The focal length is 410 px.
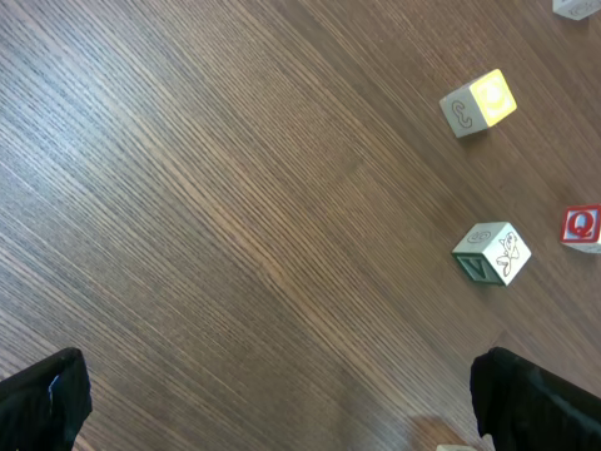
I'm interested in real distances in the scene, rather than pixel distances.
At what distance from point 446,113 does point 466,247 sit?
9.5 centimetres

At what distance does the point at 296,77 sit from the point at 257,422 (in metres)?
0.209

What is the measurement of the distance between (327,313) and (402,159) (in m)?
0.115

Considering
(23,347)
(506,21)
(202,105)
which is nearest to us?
(23,347)

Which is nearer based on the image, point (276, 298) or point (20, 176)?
point (20, 176)

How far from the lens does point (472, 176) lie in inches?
11.73

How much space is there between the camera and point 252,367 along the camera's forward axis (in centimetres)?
23.4

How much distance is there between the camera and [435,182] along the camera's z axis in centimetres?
28.6

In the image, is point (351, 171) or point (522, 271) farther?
point (522, 271)

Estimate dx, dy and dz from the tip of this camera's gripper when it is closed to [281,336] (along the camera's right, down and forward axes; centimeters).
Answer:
(-0.7, 3.2, 14.6)

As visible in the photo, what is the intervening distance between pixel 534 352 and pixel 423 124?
0.190 metres

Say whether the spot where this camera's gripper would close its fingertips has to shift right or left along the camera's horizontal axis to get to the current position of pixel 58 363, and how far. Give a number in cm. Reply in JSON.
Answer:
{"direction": "left", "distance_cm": 4.6}

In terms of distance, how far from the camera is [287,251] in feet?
0.806

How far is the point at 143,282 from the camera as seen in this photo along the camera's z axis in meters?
0.216

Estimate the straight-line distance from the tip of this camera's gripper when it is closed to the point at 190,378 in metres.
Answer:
0.148

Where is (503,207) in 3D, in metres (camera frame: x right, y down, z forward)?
(0.151, -0.013, 0.306)

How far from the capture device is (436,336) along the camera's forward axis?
0.917 feet

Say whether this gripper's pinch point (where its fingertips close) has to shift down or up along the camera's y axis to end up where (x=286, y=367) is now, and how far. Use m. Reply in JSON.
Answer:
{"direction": "down", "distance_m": 0.051}

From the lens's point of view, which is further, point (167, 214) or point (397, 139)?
point (397, 139)

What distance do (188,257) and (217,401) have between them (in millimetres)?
83

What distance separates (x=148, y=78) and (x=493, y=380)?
217 millimetres

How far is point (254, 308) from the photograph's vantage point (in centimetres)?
23.6

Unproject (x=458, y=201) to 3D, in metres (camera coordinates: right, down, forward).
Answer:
(0.112, -0.017, 0.292)

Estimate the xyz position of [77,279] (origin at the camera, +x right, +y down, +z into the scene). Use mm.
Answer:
(-115, 28, 205)

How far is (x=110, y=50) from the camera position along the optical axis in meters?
0.217

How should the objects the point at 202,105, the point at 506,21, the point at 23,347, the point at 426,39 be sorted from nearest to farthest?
the point at 23,347 → the point at 202,105 → the point at 426,39 → the point at 506,21

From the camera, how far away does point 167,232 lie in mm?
222
